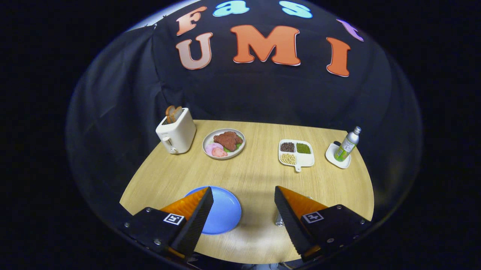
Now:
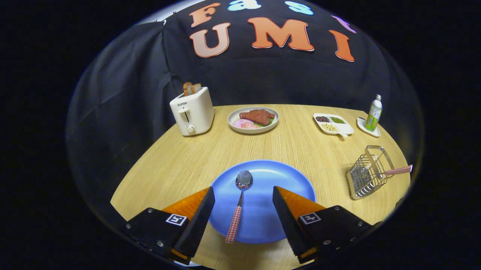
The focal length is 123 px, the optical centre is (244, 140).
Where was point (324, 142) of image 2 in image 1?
[276, 173]
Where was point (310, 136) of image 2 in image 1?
[266, 166]
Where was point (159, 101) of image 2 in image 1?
[152, 110]
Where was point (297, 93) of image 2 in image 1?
[276, 110]
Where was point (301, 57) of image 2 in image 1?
[285, 73]
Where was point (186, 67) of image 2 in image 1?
[175, 77]
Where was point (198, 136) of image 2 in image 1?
[181, 155]
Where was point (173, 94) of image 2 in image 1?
[163, 103]
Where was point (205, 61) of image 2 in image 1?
[191, 73]
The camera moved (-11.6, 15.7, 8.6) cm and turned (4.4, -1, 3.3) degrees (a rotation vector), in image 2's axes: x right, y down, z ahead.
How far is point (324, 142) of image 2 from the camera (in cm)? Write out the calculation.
In image 1: (276, 173)
Lens distortion: too large to triangulate
Depth ≈ 32.8 cm
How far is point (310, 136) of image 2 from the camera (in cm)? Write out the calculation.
In image 1: (266, 166)
Lens distortion: too large to triangulate
Depth ≈ 36.4 cm
